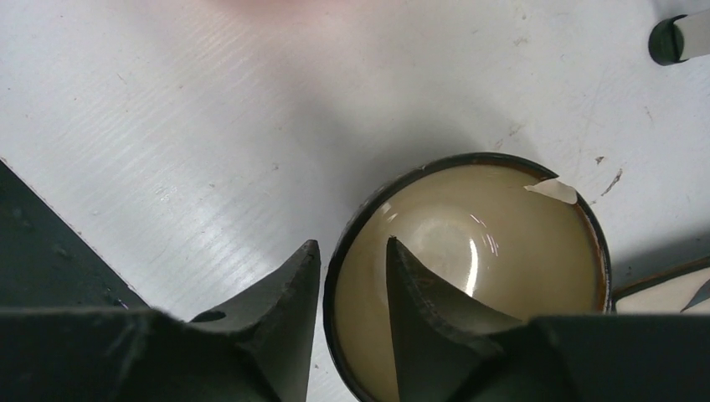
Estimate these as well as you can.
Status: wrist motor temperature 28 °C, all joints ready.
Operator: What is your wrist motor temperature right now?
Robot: My wrist motor temperature is 28 °C.
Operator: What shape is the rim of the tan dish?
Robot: The rim of the tan dish is round.
Operator: How far off is point [28, 184] from the tan bowl located at [494, 251]? (Unit: inches) Leave out the unit.
Robot: 8.5
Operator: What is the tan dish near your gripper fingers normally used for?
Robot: Holding or serving food
Operator: What's the camera depth reading for point [469, 225]? (Unit: inches) Leave out the unit.
Robot: 6.5
Operator: I want to know how far point [28, 184] is from the camera. (Unit: inches) Leave out the unit.
Robot: 6.4
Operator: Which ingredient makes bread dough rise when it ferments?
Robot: Yeast
Operator: So is the tan bowl located at [494, 251] further from the camera than 8.9 inches, would you say? Return a boolean.
Robot: false
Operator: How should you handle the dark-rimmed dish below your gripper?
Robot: Grip it gently by the rim and keep it level so it doesn't slip or chip.
